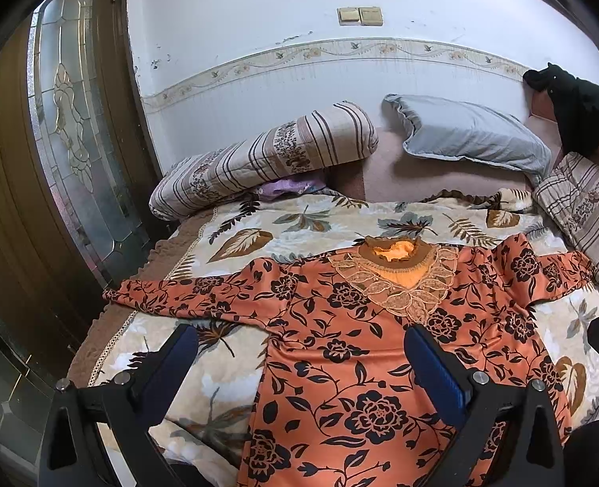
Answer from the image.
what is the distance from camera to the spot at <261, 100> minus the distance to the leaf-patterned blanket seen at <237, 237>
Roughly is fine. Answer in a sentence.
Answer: Relative to the camera, the spot at <261, 100> is deeper than the leaf-patterned blanket seen at <237, 237> by 27 cm.
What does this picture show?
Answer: An orange floral garment is spread out on a bed with pillows and a striped bolster behind it, while dark gripper fingers reach in from the bottom of the view.
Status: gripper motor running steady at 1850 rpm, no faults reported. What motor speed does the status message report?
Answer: 1850 rpm
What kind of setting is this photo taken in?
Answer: It is taken indoors at a bed against a pale wall, in what looks like a bedroom.
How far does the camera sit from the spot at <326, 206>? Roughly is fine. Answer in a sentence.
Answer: Along the camera's viewing axis, the spot at <326, 206> is 70 cm out.
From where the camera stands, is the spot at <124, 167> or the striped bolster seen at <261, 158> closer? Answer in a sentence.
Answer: Depth-wise, of the spot at <124, 167> and the striped bolster seen at <261, 158>, the nearer is the striped bolster seen at <261, 158>.
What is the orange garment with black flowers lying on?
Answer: It is lying on a cream blanket with a leaf pattern.
